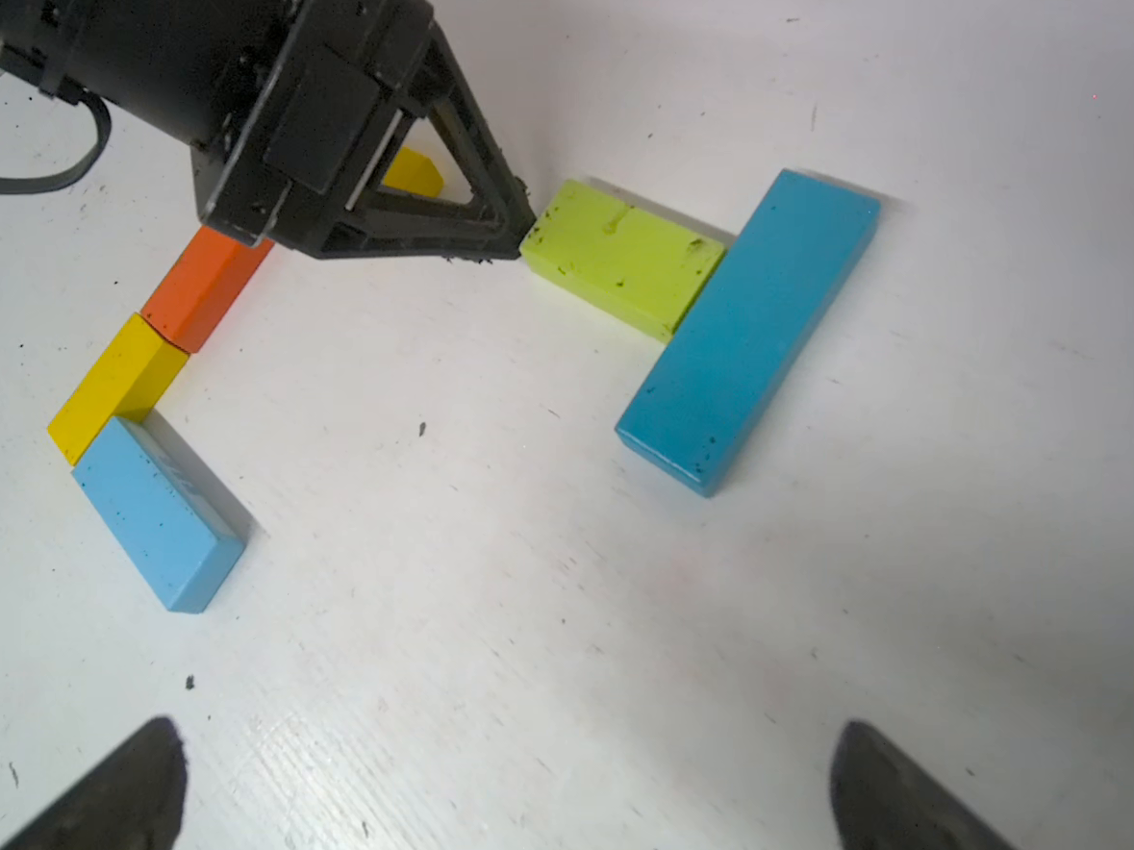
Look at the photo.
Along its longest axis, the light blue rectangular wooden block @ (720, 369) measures 0.09 metres.
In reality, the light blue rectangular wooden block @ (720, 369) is 0.03 metres wide.
